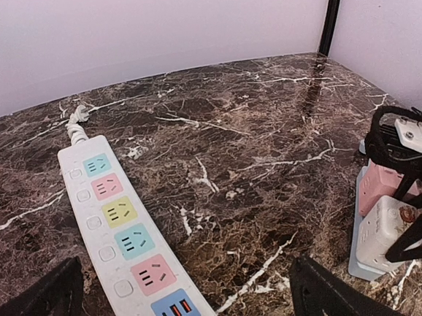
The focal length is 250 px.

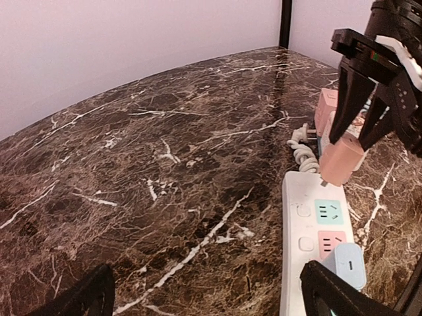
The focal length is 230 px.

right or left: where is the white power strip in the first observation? Left.
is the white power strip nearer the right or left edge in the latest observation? Right.
